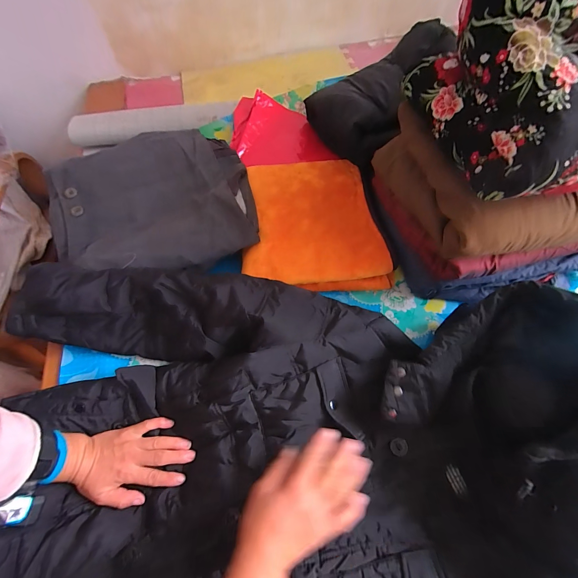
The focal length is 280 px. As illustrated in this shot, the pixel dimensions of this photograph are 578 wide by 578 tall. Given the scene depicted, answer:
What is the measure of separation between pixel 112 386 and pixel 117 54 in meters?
1.079

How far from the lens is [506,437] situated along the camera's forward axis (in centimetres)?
33.4

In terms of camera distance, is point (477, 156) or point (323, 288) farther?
point (323, 288)

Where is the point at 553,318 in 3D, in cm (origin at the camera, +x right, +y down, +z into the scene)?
(33.4, 3.7, 35.4)

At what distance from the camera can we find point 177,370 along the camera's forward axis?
0.477 meters

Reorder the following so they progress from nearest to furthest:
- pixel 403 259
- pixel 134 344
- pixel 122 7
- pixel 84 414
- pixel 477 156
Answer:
pixel 477 156, pixel 84 414, pixel 134 344, pixel 403 259, pixel 122 7

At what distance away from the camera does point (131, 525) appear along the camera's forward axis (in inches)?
15.13

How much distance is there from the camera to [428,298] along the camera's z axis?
0.546 meters

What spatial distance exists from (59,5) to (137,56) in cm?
24.1

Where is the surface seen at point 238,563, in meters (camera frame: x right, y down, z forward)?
(-0.050, 0.271, 0.278)

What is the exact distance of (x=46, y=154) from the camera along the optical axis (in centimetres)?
109.7

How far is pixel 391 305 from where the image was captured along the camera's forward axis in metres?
0.546

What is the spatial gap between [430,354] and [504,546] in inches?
8.80

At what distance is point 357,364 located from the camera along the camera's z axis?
1.488ft

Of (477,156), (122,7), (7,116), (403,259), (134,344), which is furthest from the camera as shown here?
(7,116)

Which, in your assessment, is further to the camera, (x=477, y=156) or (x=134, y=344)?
(x=134, y=344)

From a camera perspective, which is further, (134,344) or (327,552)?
(134,344)

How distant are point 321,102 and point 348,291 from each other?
0.465m

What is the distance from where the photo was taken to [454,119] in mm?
374

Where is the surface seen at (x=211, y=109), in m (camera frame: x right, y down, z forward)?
(-0.212, -0.489, 0.763)

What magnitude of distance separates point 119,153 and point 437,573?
93.1 cm

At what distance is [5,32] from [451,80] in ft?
3.936

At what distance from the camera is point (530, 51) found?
279 millimetres
